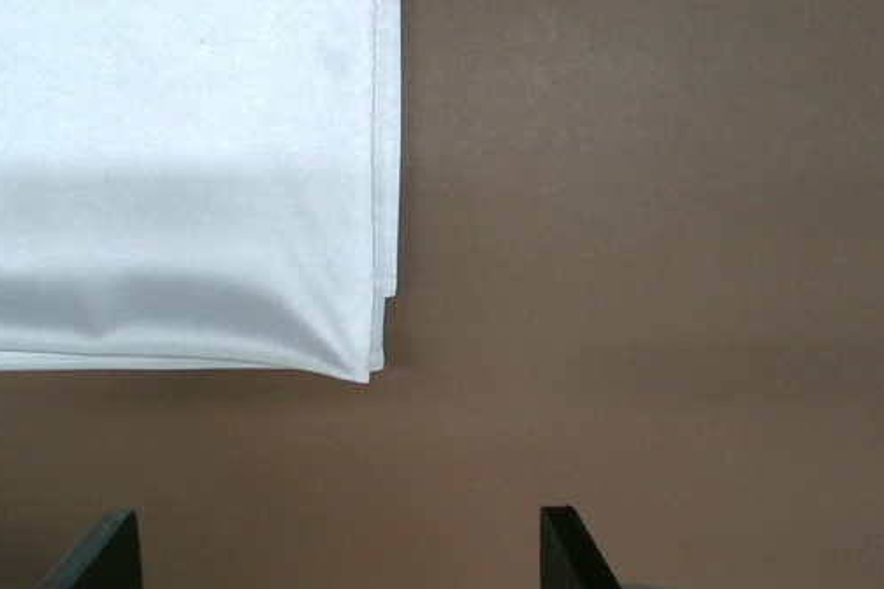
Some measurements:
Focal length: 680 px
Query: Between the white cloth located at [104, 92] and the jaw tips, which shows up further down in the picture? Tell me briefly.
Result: The jaw tips are further down in the picture.
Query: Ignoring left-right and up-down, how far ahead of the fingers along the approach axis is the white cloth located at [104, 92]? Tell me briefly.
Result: Something like 16.8 cm.
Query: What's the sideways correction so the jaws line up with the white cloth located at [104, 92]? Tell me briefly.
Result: 11.9 cm left or so.
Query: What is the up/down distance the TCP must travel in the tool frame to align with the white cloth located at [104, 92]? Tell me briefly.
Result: Roughly 12.4 cm up.
